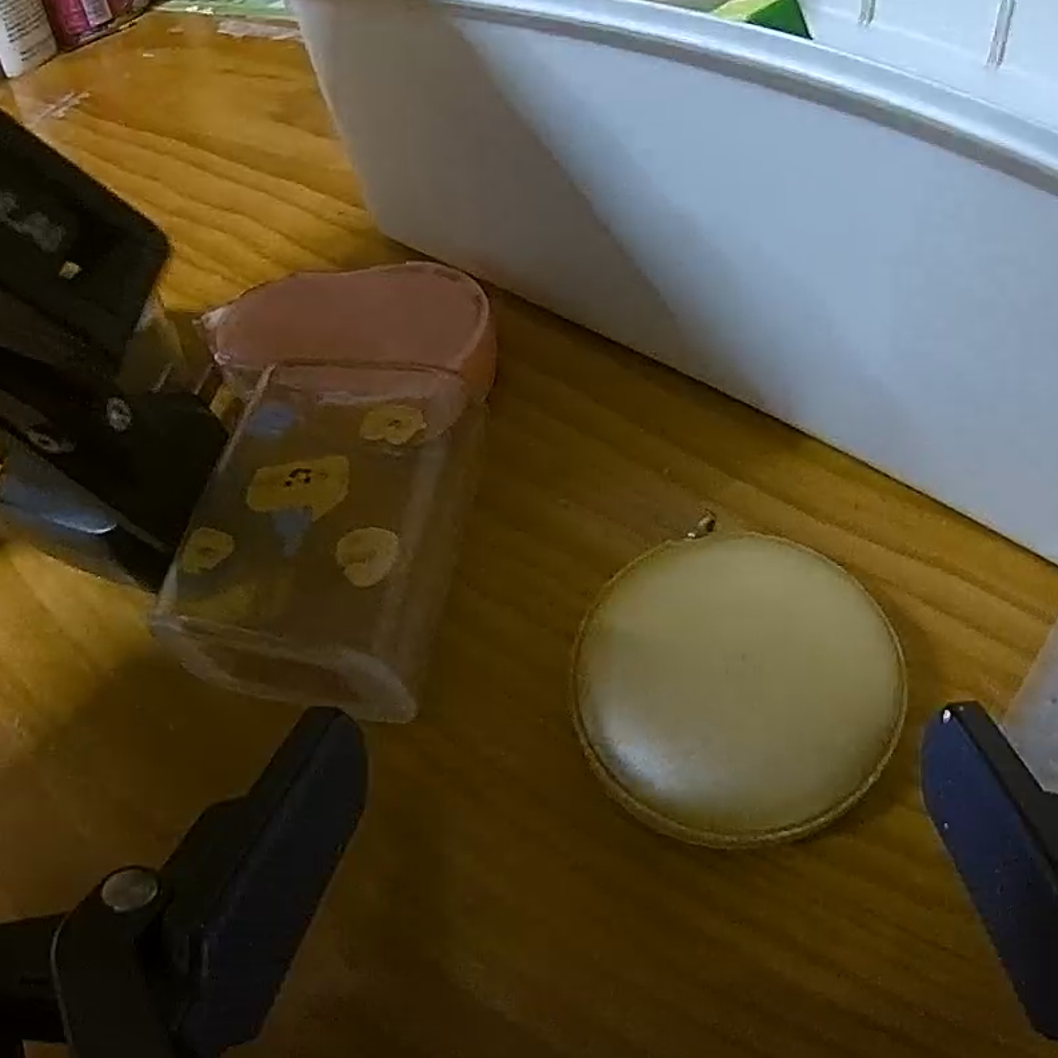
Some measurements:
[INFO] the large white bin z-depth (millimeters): 110
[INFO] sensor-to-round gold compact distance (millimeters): 122
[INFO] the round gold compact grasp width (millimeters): 54
